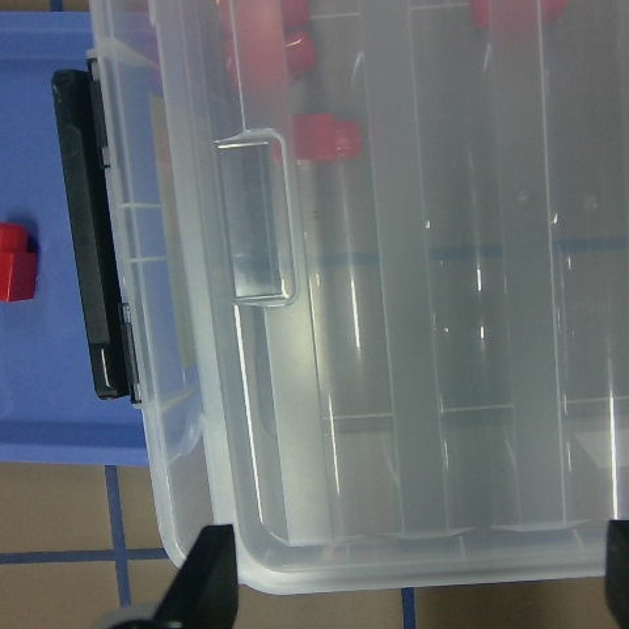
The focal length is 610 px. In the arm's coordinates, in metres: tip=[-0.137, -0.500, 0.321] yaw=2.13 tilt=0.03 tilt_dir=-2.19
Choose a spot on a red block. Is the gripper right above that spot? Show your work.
Red block: pixel (3, 265)
Where the gripper would land: (393, 353)
Gap right in the image ≈ -0.289 m
Gap up in the image ≈ 0.077 m
Image right, in the arm's axes = (cos(yaw), sin(yaw)) = (cos(2.13), sin(2.13)) = (-0.531, 0.848)
Image up, in the arm's axes = (-sin(yaw), cos(yaw)) = (-0.848, -0.531)
Move = gap right * image right + gap up * image up = -0.289 * (-0.531, 0.848) + 0.077 * (-0.848, -0.531) = (0.088, -0.286) m
Target = tip + move = (-0.137, -0.500) + (0.088, -0.286) = (-0.049, -0.786) m
Length of the move = sqrt(0.088^2 + (-0.286)^2) = 0.299 m
Lined up (within 0.02 m)? 0.299 >= 0.02, so no
